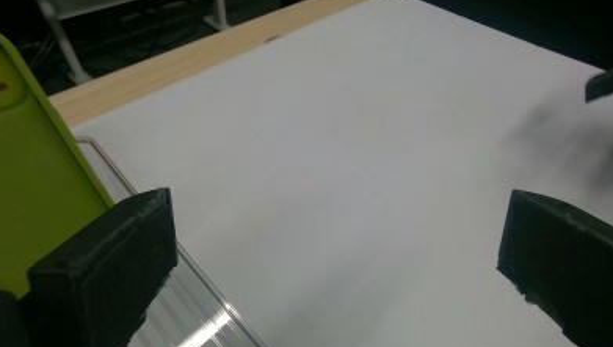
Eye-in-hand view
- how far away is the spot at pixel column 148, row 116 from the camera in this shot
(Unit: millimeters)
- 338 millimeters
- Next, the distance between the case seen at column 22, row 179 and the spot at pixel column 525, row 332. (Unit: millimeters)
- 320 millimeters
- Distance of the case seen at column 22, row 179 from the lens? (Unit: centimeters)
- 18.4 centimeters
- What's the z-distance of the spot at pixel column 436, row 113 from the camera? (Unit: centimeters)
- 36.9 centimeters
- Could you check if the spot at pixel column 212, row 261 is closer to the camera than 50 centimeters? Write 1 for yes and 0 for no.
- 1
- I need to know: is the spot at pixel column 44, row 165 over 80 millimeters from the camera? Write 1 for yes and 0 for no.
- 1
